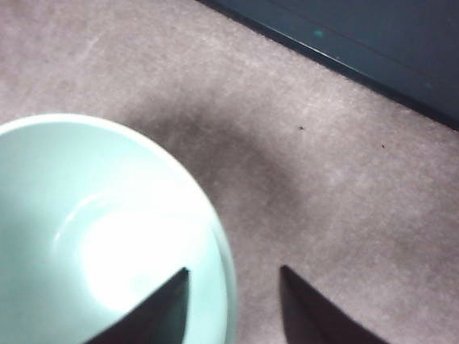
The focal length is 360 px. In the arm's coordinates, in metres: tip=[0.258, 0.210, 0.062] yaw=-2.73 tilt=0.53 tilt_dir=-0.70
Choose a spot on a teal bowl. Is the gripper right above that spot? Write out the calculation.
Teal bowl: pixel (87, 216)
Spot straight below the gripper: (235, 278)
Gap right in the picture ~ -0.075 m
Gap up in the picture ~ 0.022 m
Picture right, in the arm's axes = (cos(yaw), sin(yaw)) = (cos(-2.73), sin(-2.73)) = (-0.916, -0.400)
Picture up, in the arm's axes = (-sin(yaw), cos(yaw)) = (0.400, -0.916)
Move = gap right * picture right + gap up * picture up = -0.075 * (-0.916, -0.400) + 0.022 * (0.400, -0.916) = (0.077, 0.010) m
Target = tip + move = (0.258, 0.210) + (0.077, 0.010) = (0.335, 0.220) m
Distance to move = sqrt(0.077**2 + 0.010**2) = 0.078 m
Lined up (within 0.02 m)? 0.078 >= 0.02, so no
